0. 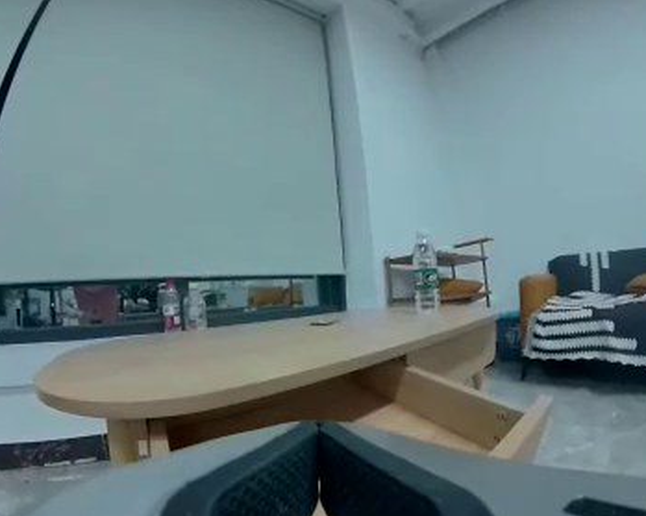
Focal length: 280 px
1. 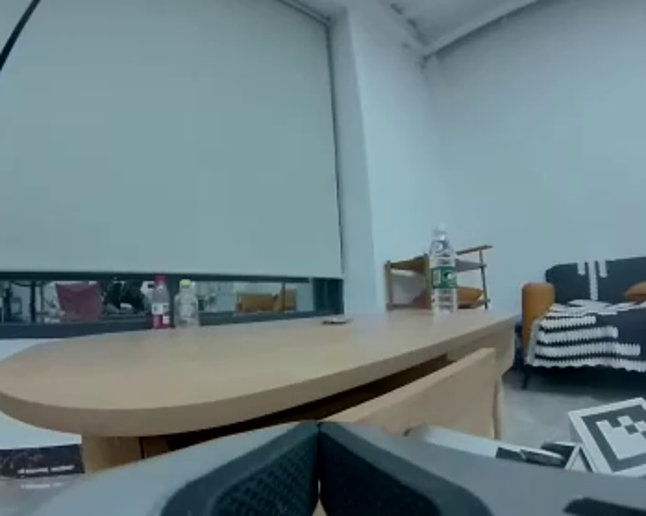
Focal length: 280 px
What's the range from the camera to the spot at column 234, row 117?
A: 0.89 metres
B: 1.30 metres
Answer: B
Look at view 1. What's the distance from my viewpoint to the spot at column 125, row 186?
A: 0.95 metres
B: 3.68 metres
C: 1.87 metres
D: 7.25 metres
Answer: A
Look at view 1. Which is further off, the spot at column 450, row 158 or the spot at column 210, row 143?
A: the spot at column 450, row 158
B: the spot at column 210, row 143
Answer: A
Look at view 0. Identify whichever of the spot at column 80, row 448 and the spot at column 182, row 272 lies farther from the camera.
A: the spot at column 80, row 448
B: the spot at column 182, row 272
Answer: B
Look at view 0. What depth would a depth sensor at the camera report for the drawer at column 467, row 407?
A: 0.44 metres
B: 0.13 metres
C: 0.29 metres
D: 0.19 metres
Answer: C
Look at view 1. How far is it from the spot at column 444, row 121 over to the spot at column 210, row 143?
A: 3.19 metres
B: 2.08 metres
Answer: B
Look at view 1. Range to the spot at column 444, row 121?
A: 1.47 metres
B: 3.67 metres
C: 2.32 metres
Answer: C
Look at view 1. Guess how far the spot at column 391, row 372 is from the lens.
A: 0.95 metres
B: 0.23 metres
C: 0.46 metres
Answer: B
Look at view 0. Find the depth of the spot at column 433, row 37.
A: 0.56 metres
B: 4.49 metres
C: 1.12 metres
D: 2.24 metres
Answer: D
